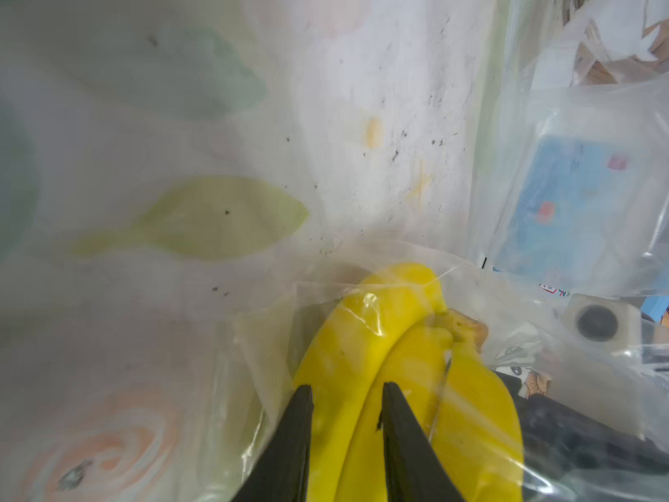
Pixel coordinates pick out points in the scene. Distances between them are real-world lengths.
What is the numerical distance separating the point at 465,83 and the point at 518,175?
0.256 m

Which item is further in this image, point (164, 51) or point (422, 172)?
point (422, 172)

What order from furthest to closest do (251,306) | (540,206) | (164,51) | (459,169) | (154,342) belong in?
(540,206)
(459,169)
(251,306)
(154,342)
(164,51)

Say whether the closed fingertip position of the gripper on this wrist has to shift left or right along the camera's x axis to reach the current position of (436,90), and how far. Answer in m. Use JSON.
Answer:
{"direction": "right", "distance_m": 0.048}

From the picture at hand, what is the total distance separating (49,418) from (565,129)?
0.468m

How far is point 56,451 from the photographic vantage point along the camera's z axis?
0.073 meters

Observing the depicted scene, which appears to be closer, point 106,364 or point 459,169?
point 106,364

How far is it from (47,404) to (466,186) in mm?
248

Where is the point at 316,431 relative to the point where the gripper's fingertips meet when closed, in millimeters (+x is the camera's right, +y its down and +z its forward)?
(-11, 10, 2)

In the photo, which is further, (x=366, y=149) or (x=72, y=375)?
(x=366, y=149)

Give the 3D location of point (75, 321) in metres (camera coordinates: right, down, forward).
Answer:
(-0.057, 0.014, 0.066)

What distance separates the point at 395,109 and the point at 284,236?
0.245 ft

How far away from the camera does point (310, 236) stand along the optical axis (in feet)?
0.364

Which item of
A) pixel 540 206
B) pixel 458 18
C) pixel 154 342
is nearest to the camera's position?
pixel 154 342

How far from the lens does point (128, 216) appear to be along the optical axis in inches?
2.60

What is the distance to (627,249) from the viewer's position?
29.7 centimetres

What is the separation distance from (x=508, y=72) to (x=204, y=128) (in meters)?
0.244

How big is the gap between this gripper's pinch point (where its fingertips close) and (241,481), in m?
0.073

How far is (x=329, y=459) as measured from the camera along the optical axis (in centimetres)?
9.6

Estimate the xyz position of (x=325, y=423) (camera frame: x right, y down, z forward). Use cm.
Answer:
(-0.3, 5.6, 9.9)

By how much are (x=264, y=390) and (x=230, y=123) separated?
0.315ft

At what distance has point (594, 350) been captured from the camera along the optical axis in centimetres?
18.3

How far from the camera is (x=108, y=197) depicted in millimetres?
62

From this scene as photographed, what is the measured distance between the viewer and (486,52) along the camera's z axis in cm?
17.2

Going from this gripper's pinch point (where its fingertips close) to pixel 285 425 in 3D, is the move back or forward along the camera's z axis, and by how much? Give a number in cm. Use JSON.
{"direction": "back", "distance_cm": 1.9}

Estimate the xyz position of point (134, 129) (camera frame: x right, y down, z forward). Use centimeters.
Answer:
(-4.2, -2.4, 6.1)

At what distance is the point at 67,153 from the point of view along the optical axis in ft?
0.183
